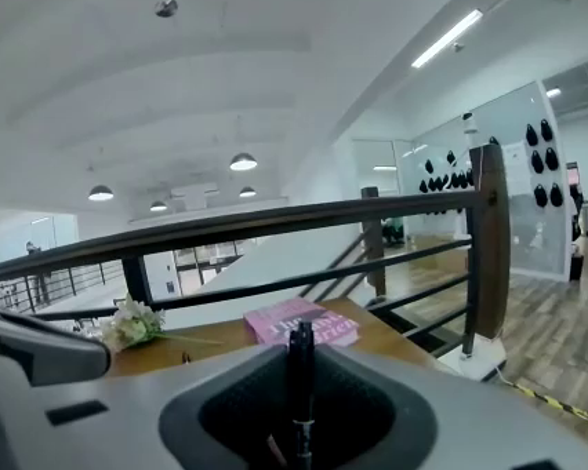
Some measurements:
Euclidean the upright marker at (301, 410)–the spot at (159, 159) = 5770 mm
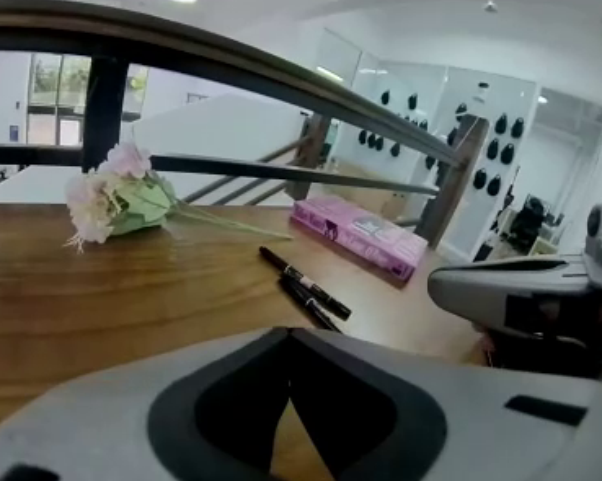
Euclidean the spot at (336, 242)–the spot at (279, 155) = 1992 mm
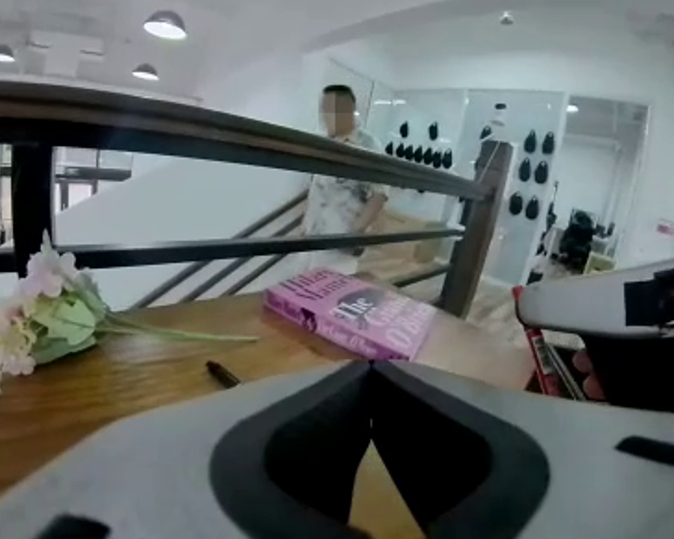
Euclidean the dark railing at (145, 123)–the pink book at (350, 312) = 400 mm
